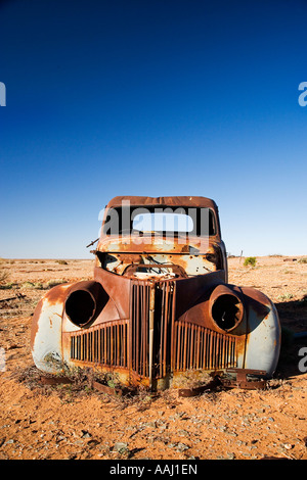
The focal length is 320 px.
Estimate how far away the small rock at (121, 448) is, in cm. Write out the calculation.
Edge pixels: (112, 448), (128, 448)
Actual size: about 10.8 cm
Apparent size = 128 - 112 = 16 px
Depth = focal length * actual size / apparent size = 320 * 10.8 / 16 = 216.0 cm
